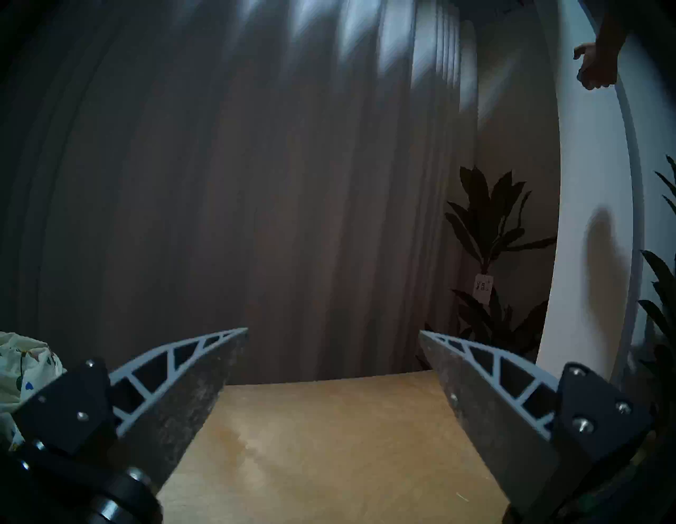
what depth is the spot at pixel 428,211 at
128.1 cm

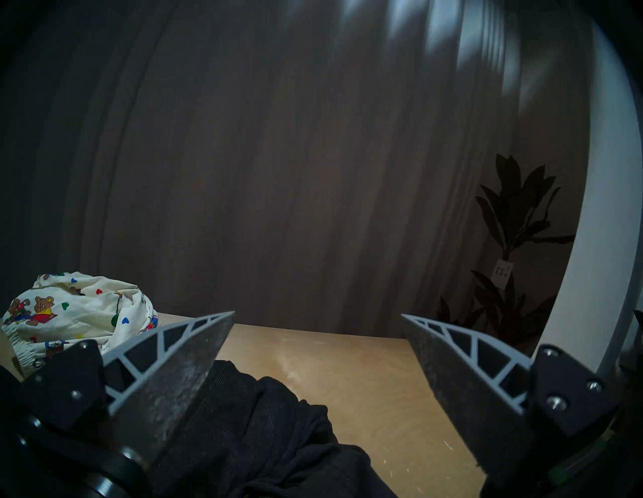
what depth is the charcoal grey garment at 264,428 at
18.2 cm

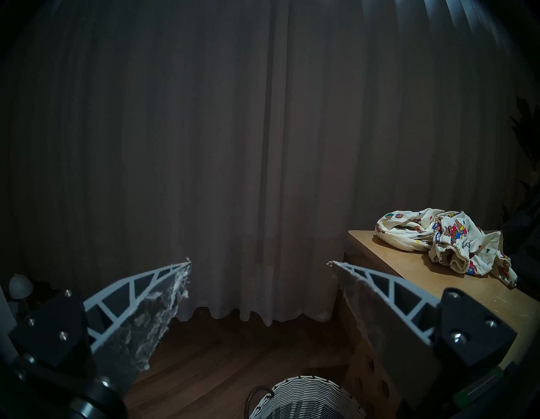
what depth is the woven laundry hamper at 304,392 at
52.6 cm

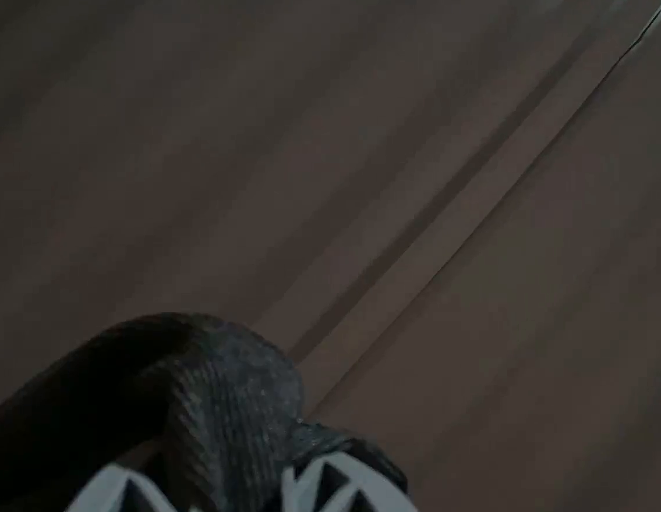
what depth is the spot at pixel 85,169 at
100.9 cm

